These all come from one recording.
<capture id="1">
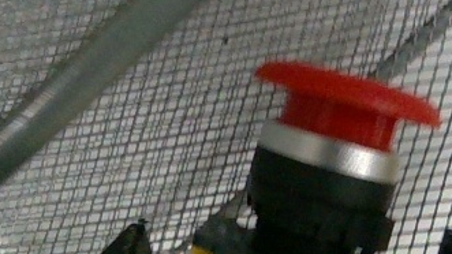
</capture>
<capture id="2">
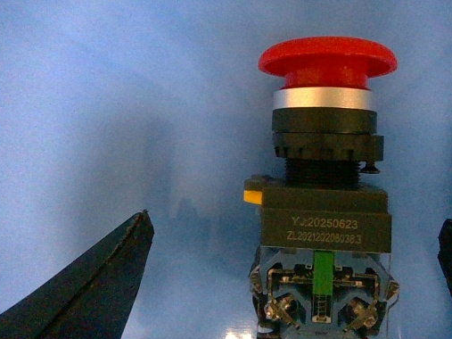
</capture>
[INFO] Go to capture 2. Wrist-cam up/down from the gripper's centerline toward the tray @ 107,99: up
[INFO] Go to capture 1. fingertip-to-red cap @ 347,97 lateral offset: right: 1 centimetre
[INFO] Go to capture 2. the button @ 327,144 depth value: 9 centimetres
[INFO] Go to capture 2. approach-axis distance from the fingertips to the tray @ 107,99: 4 centimetres
